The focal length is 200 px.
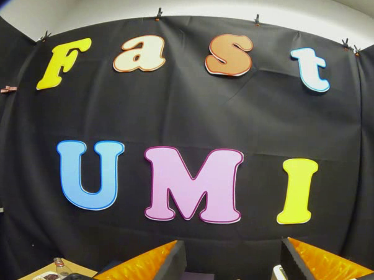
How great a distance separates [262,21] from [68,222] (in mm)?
1363

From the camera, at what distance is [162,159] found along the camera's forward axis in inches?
27.68

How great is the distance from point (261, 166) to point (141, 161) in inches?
16.69

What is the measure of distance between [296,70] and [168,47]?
0.541 m

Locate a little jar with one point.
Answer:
[61, 267]

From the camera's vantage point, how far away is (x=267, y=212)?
0.633m

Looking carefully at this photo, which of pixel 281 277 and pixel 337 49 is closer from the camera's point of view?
pixel 281 277

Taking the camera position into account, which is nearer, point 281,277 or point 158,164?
point 281,277

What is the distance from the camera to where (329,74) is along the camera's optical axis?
69.8 centimetres

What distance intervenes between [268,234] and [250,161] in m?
0.319

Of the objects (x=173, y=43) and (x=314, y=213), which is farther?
(x=173, y=43)

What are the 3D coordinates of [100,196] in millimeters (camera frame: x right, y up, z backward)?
(-350, -234, -718)

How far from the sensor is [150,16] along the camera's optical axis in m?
0.806

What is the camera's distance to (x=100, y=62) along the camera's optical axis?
2.589ft

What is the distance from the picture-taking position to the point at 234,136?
0.692 m

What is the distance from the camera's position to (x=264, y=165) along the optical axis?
2.175 ft

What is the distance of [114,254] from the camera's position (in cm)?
67.5

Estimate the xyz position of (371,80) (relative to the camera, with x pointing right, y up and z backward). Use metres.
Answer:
(0.821, 0.365, -0.618)
